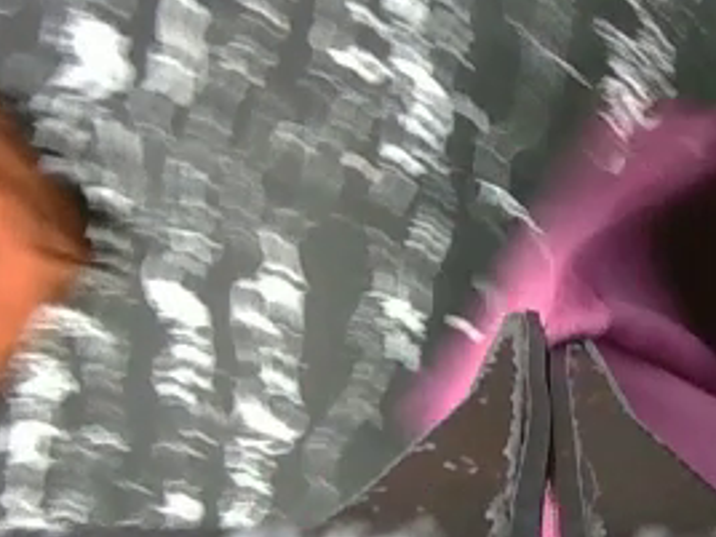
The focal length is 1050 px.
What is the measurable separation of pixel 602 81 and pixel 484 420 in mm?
353

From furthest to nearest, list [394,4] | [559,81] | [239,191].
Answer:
[239,191] > [394,4] > [559,81]

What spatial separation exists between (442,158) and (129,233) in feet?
0.597

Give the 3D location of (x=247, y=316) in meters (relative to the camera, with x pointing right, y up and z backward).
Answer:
(-0.051, -0.023, -0.527)

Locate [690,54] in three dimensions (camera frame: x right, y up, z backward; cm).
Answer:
(13.6, 8.8, -41.3)

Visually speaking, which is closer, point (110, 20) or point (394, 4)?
point (394, 4)

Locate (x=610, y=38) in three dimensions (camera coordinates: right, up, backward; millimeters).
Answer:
(107, 98, -432)

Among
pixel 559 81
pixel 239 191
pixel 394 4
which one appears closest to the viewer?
pixel 559 81

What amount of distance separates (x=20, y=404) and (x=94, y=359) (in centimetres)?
5.8

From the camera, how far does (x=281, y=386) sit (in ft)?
1.691

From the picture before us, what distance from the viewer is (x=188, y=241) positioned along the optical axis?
548mm

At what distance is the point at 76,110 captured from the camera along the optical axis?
591mm

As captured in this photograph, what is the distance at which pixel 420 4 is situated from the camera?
48.1 cm

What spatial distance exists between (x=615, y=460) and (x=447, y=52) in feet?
1.306

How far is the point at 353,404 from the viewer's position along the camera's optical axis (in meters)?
0.494

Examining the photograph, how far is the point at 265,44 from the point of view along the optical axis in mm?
526

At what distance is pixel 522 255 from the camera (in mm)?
451

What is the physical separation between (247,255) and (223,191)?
0.035m

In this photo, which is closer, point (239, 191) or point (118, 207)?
point (239, 191)

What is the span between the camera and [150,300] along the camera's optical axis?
1.834 feet

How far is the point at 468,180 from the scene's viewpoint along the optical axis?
0.466m

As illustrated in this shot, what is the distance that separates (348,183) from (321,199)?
0.64 inches

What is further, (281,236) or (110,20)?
(110,20)
